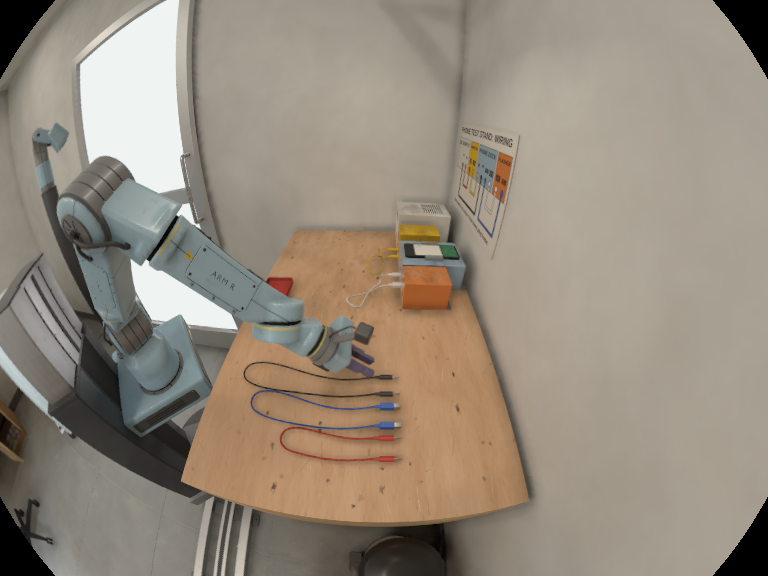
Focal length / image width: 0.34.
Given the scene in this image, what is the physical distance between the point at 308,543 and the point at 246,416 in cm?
84.7

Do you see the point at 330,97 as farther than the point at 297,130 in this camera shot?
No

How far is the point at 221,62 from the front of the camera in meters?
0.597

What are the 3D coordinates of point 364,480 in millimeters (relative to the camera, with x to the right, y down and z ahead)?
(-32, 314, 349)

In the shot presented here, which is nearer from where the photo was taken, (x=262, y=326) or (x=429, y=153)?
(x=262, y=326)

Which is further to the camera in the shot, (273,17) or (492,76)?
(273,17)

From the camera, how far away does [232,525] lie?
0.670 meters

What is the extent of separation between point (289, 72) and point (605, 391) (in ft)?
3.810

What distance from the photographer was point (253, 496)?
0.985 feet

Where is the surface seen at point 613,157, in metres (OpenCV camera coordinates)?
(0.275, -0.156, 0.202)

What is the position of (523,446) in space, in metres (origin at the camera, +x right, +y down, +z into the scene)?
(0.260, 0.295, 0.381)

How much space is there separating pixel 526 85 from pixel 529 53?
7.3 cm

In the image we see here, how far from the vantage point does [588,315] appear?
27.2cm

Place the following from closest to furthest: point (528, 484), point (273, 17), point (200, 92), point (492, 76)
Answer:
point (528, 484) < point (492, 76) < point (273, 17) < point (200, 92)

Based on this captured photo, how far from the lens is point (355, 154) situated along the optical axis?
2.884ft

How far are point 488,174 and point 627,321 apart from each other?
19.95 inches

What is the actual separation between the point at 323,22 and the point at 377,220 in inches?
32.40

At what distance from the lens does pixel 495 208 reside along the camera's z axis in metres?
0.566

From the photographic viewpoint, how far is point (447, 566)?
0.565 m

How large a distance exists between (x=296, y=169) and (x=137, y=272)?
4.294 feet

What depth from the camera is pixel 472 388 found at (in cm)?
49.9

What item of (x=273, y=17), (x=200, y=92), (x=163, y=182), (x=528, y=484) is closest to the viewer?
(x=528, y=484)

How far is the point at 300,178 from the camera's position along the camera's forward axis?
0.928 m
